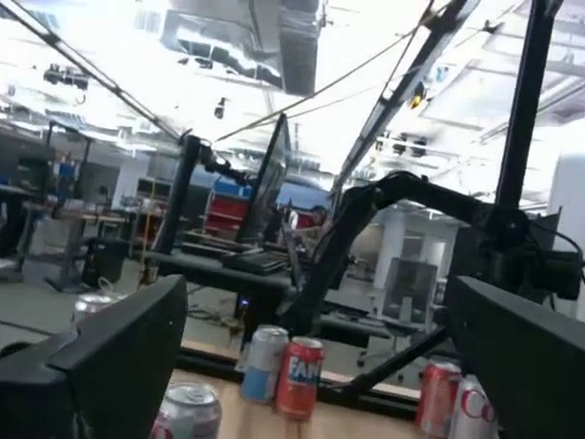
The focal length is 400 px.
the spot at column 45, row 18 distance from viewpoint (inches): 141.5
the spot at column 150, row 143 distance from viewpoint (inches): 201.2
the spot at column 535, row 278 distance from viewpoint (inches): 24.1
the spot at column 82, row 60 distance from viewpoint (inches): 159.7
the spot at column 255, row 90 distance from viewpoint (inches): 194.3
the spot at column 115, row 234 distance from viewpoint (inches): 192.0
